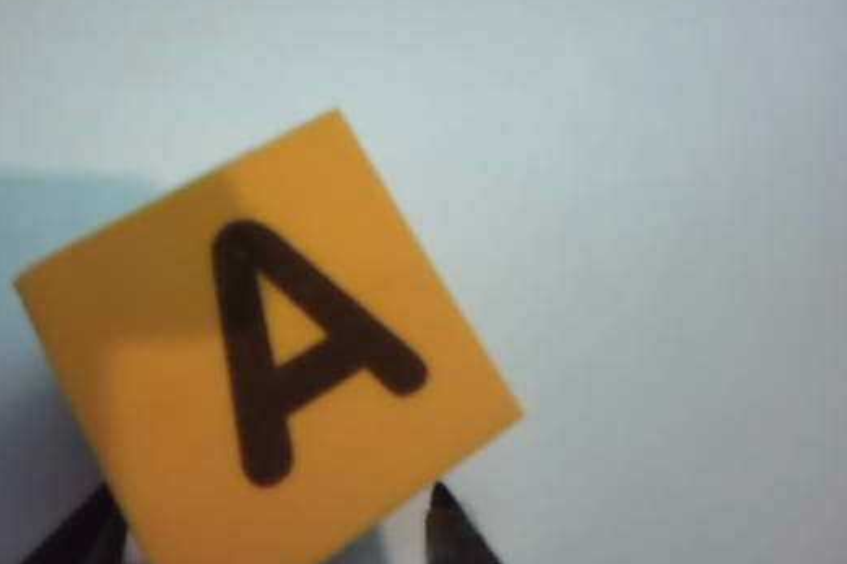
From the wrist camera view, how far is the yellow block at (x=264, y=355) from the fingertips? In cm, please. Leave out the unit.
2.4
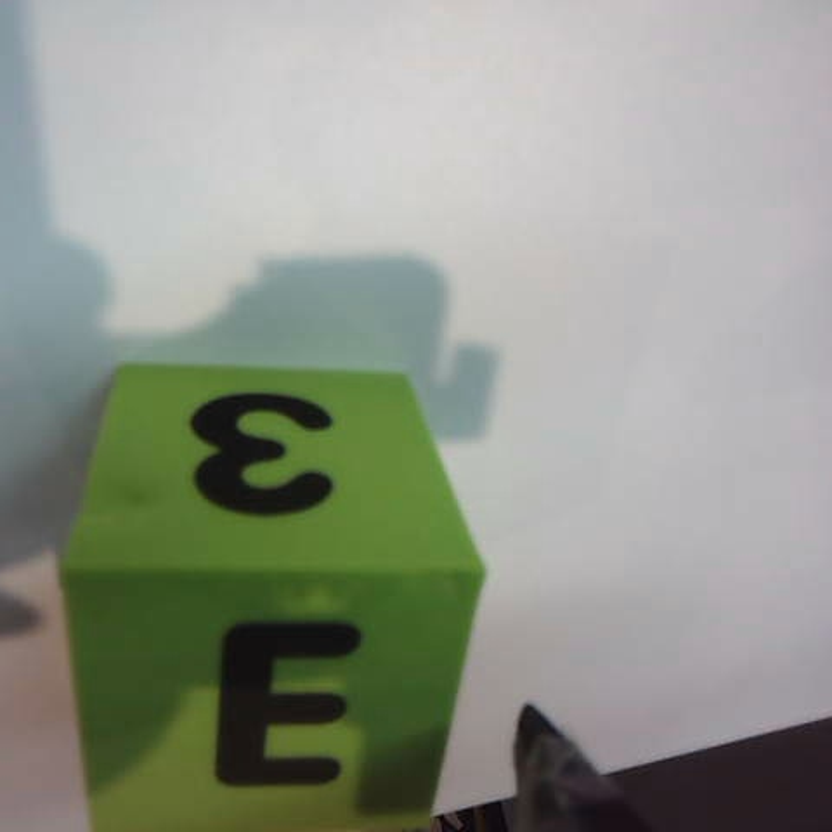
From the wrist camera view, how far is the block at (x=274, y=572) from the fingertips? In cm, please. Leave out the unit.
2.1
